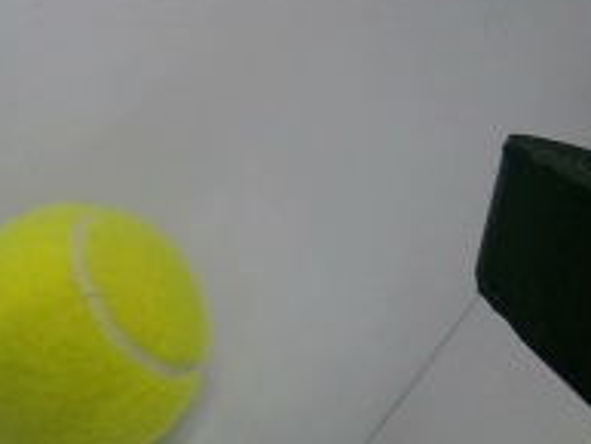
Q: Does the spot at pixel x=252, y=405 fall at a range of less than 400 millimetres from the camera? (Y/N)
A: Y.
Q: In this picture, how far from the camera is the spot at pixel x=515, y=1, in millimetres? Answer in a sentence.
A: Measured from the camera, the spot at pixel x=515, y=1 is 310 millimetres away.
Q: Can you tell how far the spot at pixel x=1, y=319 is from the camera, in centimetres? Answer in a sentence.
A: From the viewpoint of this photo, the spot at pixel x=1, y=319 is 13 centimetres away.
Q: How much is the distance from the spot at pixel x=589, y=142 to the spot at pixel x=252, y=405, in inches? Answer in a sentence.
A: The straight-line distance between the spot at pixel x=589, y=142 and the spot at pixel x=252, y=405 is 7 inches.
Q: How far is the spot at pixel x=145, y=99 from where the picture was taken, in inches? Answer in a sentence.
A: Along the camera's viewing axis, the spot at pixel x=145, y=99 is 9 inches out.
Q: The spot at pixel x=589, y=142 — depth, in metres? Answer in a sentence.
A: The spot at pixel x=589, y=142 has a depth from the camera of 0.29 metres.
